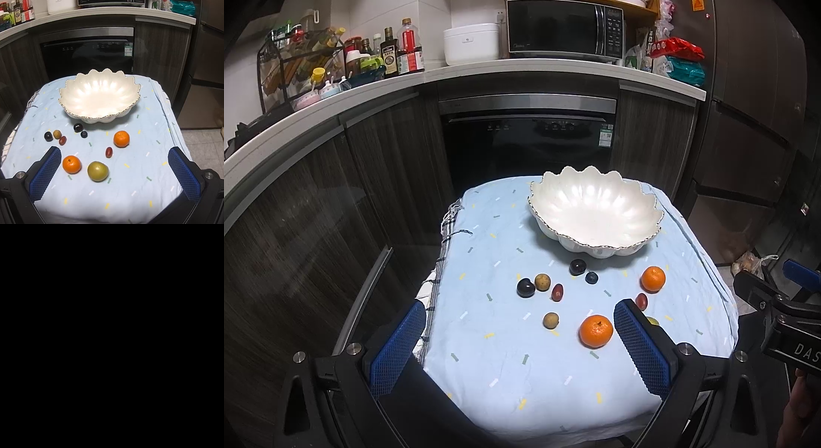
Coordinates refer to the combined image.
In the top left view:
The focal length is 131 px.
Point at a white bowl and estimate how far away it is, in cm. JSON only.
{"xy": [99, 97], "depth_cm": 49.5}
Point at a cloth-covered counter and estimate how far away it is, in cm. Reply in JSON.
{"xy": [140, 176], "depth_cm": 27.8}
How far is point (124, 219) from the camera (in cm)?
20.1
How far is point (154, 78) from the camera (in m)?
0.79
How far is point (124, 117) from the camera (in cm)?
42.4
